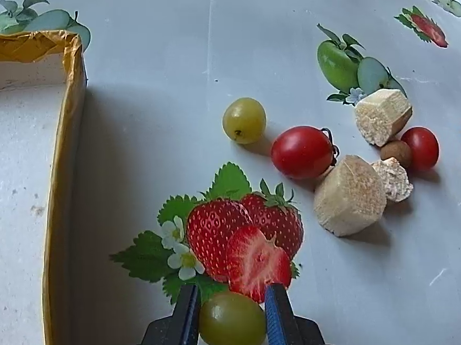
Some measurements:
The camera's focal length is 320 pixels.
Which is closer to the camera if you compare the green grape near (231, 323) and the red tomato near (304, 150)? green grape
